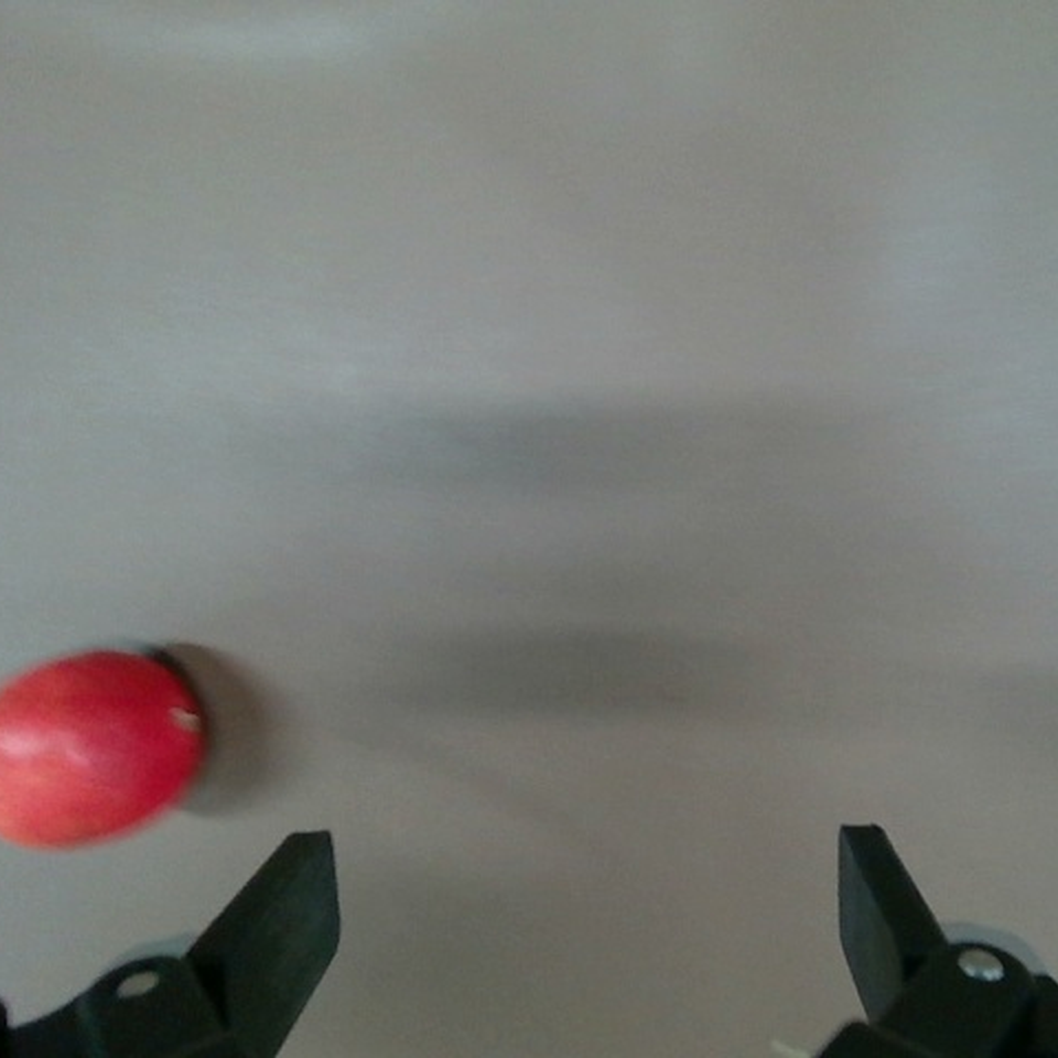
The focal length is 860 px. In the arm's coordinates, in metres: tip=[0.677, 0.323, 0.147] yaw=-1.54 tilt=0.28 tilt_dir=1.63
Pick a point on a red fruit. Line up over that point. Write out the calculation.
Red fruit: at (82, 748)
Going straight down, the gripper lands at: (724, 651)
Offset right in the image ≈ -0.229 m
Offset up in the image ≈ -0.037 m
Image right, in the arm's axes = (cos(yaw), sin(yaw)) = (cos(-1.54), sin(-1.54)) = (0.031, -1.000)
Image up, in the arm's axes = (-sin(yaw), cos(yaw)) = (1.000, 0.031)
Move = offset right × image right + offset up × image up = -0.229 × (0.031, -1.000) + (-0.037) × (1.000, 0.031) = (-0.044, 0.228) m
Goal = tip + move = (0.677, 0.323) + (-0.044, 0.228) = (0.633, 0.551) m
Distance to move = √((-0.044)² + 0.228²) = 0.232 m
Lined up before the move (within 0.02 m)? 0.232 ≥ 0.02, so no
